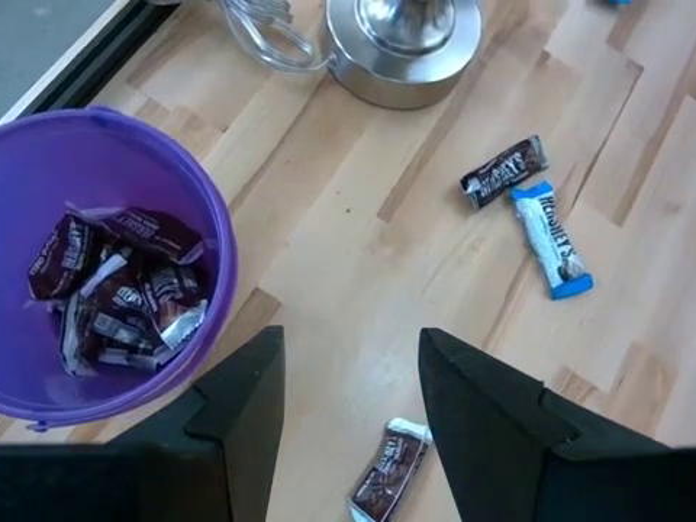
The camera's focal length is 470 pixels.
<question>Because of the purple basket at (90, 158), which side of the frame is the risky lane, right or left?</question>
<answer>Left.</answer>
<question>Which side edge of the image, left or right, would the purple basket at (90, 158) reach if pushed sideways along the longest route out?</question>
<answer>Right.</answer>
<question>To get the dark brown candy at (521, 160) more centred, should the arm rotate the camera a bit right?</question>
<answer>Yes.</answer>
